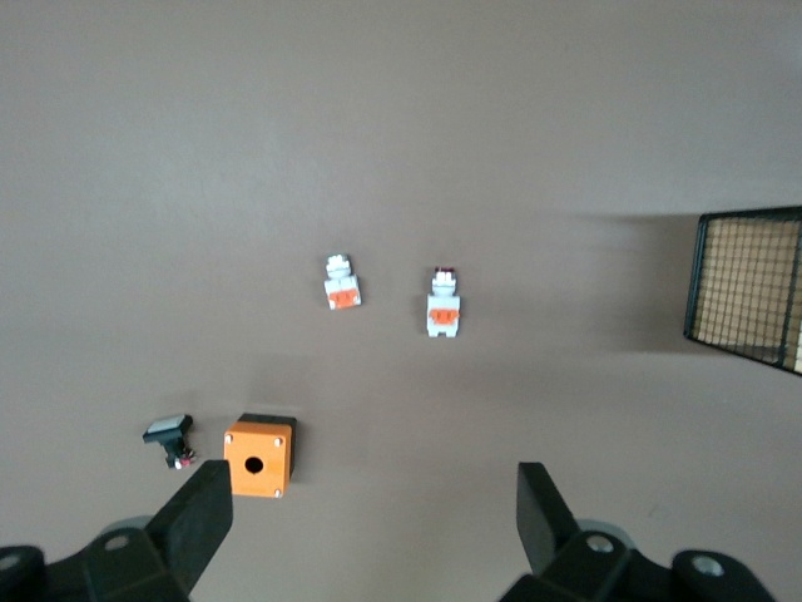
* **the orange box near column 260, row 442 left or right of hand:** Left.
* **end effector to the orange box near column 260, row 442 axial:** 15.3 inches.
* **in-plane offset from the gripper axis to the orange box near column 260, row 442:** Left 6.2 inches; down 5.1 inches.
